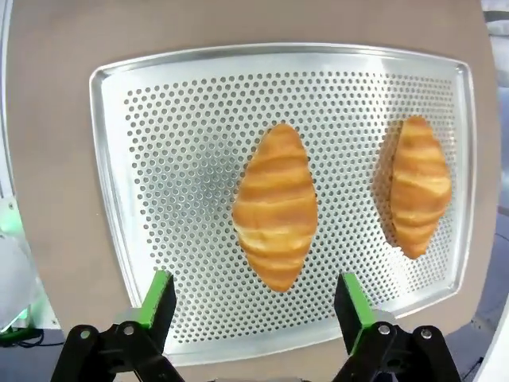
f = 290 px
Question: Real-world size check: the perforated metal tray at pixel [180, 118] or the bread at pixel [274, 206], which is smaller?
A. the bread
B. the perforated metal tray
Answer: A

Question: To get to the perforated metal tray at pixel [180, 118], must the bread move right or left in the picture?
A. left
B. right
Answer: A

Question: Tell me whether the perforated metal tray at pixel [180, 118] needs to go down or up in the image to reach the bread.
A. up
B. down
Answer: B

